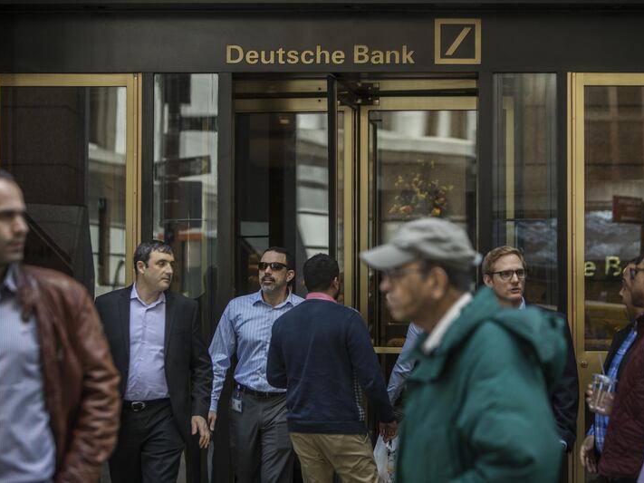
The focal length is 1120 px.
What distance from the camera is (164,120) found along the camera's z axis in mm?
8430

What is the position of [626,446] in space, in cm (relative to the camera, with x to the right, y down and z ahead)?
(149, 100, 548)

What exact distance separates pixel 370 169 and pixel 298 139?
2.35ft

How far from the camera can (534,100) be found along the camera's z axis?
8.31 m

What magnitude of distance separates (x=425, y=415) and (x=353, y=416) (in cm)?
370

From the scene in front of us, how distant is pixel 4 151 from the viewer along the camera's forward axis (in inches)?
332

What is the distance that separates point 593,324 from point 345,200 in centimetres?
237

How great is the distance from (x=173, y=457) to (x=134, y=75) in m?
2.98

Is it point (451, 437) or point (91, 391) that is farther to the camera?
point (91, 391)

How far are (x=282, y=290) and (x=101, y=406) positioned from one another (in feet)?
13.1

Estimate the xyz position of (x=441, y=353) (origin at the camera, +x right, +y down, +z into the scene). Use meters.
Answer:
(0.34, 0.32, 3.19)

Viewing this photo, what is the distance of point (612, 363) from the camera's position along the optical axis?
612 centimetres

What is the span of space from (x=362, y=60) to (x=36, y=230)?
108 inches

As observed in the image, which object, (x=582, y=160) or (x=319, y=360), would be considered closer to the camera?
(x=319, y=360)

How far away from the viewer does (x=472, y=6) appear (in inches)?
324

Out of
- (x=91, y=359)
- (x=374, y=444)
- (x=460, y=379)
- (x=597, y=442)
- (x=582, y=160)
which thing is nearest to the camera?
(x=460, y=379)

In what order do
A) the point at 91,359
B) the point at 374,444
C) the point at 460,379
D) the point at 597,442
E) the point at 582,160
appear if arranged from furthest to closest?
the point at 374,444 → the point at 582,160 → the point at 597,442 → the point at 91,359 → the point at 460,379

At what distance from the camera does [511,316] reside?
3145 millimetres

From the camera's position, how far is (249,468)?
7.64 m

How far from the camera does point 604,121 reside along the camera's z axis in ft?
27.0

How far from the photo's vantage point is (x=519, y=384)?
305 cm

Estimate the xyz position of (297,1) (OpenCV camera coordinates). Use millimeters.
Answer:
(-179, -1756, 8197)

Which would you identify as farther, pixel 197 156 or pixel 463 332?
pixel 197 156
